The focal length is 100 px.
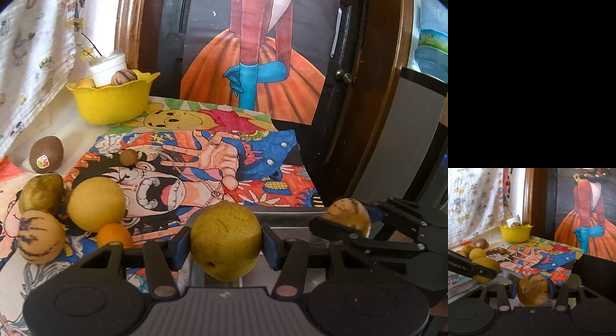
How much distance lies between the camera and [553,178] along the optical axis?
667 millimetres

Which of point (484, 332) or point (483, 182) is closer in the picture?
point (484, 332)

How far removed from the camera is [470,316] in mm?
39

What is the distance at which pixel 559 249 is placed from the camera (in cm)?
48.9

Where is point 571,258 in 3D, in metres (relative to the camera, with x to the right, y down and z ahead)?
(0.127, 0.021, 0.290)

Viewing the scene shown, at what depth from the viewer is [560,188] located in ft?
2.184

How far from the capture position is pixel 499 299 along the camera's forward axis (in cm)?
6.5

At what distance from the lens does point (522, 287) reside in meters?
0.106

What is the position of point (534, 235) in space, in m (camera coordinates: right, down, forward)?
(0.022, -0.129, 0.744)

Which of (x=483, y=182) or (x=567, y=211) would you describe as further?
(x=567, y=211)

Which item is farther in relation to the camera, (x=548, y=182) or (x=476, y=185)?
(x=548, y=182)

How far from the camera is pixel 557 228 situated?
2.573 ft

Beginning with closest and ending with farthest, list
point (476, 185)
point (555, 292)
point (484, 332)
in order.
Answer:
point (484, 332)
point (555, 292)
point (476, 185)

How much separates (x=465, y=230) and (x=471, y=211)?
0.355 feet

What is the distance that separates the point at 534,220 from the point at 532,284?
65.6cm

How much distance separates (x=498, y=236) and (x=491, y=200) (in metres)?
0.248

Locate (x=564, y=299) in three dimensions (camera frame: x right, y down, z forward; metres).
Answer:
(0.025, 0.036, 0.065)

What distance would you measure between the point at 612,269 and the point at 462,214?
3.610 ft

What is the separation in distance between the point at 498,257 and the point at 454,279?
0.188 meters

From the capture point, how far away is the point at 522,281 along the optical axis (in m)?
0.111

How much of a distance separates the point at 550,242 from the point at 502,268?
0.400 meters

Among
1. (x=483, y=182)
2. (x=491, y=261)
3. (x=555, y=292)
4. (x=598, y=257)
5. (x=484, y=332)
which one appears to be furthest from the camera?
(x=598, y=257)

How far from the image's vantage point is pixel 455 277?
0.635 ft
